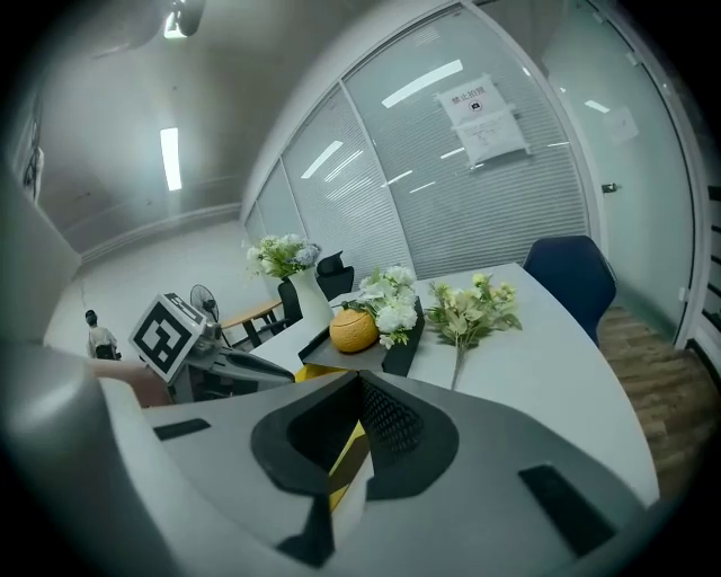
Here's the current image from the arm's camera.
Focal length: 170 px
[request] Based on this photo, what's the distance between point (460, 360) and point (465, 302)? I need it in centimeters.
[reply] 12.1 centimetres
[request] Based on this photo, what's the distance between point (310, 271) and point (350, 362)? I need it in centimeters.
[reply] 28.1 centimetres
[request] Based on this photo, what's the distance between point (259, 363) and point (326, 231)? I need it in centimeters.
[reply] 155.5 centimetres
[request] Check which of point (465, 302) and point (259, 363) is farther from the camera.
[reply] point (465, 302)
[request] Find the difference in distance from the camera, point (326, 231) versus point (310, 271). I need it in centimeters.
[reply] 114.5 centimetres
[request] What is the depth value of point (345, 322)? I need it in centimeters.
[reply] 30.2 centimetres
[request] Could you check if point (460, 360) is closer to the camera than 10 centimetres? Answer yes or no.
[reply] no
